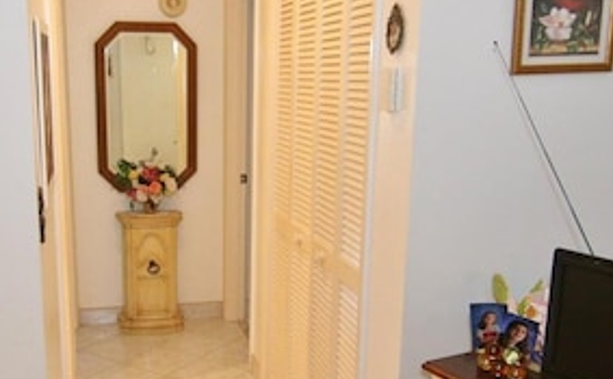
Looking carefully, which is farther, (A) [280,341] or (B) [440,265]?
(A) [280,341]

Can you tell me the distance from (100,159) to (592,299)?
11.2ft

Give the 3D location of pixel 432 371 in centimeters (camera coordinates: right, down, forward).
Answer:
(33, 49, 190)

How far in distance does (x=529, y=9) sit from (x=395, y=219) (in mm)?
640

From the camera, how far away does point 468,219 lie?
2000 mm

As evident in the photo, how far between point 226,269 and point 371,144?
105 inches

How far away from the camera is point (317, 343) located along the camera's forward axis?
9.16 feet

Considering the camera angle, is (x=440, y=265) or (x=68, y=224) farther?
(x=68, y=224)

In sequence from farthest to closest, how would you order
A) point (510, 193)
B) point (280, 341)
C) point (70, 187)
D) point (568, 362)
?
point (70, 187), point (280, 341), point (510, 193), point (568, 362)

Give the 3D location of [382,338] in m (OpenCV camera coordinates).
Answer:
(0.22, 0.45, 2.13)

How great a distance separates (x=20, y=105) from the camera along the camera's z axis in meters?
1.64

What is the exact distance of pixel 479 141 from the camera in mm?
1984

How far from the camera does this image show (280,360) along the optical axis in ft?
11.0

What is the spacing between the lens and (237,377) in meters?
3.78

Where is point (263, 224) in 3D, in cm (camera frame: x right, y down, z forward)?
(-22, 18, 352)

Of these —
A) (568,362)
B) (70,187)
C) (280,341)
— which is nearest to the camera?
(568,362)

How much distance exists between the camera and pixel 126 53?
441cm

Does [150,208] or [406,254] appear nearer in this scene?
[406,254]

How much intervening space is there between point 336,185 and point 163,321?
2.36m

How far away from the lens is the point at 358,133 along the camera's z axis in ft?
7.55

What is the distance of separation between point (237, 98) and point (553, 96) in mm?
2633

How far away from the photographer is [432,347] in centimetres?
202

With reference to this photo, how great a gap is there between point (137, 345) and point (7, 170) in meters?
2.77
